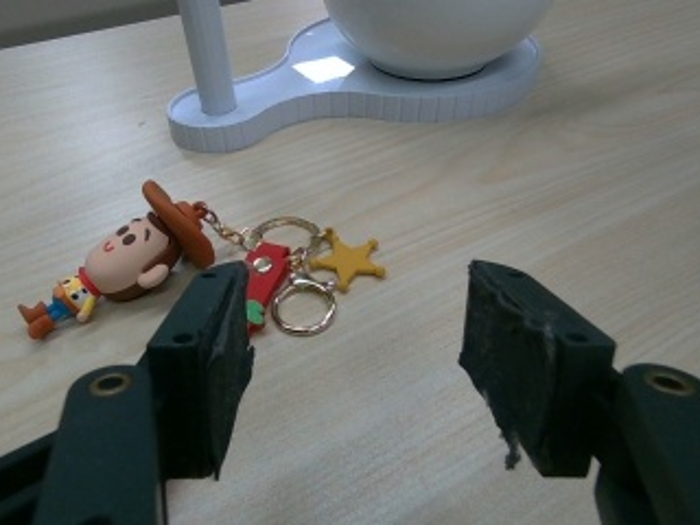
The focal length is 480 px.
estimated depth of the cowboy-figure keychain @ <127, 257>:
16.5 centimetres
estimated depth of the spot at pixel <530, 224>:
20.8 centimetres
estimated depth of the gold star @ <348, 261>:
18.6 centimetres
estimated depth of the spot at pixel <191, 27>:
22.6 centimetres
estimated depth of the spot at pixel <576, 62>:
33.6 centimetres
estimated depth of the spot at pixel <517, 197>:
22.2 centimetres
